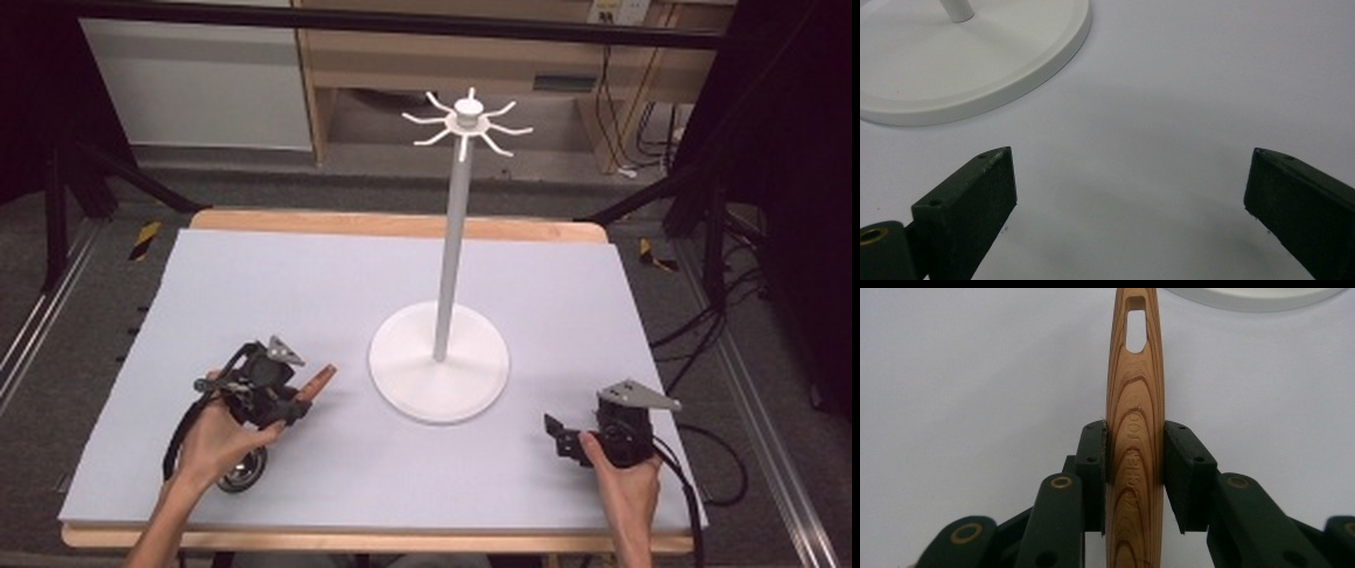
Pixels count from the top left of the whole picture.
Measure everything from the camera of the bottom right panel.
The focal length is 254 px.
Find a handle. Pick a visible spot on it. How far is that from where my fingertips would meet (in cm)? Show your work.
Where the fingertips would meet: pixel (1129, 445), depth: about 11.4 cm
Handle: pixel (1135, 405), depth: about 9.3 cm
Ahead = object depth - fingertip depth = 9.3 - 11.4 = -2.1 cm
Right of the fingertips: about 0.0 cm
Down from the fingertips: about -1.6 cm
Distance = sqrt(ahead^2 + right^2 + down^2) = sqrt((-2.1)^2 + 0.0^2 + (-1.6)^2) = 2.6 cm
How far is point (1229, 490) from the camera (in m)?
0.07
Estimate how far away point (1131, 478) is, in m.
0.09
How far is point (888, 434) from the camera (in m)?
0.14
